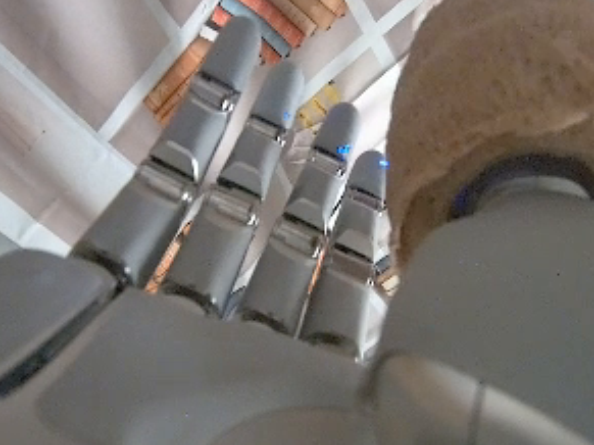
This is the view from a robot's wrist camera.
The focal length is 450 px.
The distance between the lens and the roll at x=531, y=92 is 3.1in.
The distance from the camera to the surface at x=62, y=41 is 20.8in.
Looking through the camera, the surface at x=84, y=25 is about 20.7in away.
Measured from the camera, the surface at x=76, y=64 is 21.4in away.
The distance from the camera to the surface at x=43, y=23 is 20.3in.
